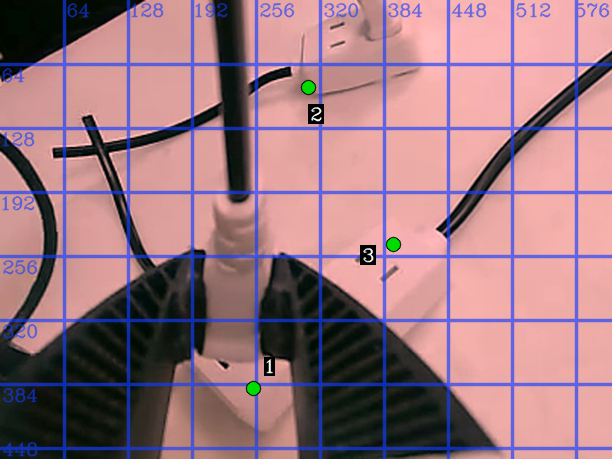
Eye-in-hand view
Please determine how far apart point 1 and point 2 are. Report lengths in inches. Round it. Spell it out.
Six inches.
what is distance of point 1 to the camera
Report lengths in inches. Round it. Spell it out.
Nine inches.
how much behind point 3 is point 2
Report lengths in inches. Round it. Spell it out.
Four inches.
